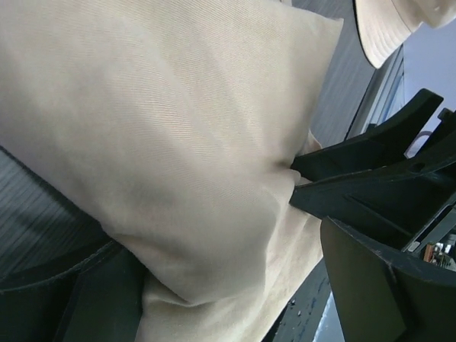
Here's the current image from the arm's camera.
The remaining forward travel before the fingers are even with the tan cloth seen at [163, 112] is 0.5 inches.
The sideways correction needed to align the end effector with the tan cloth seen at [163, 112] is 1.1 inches left.
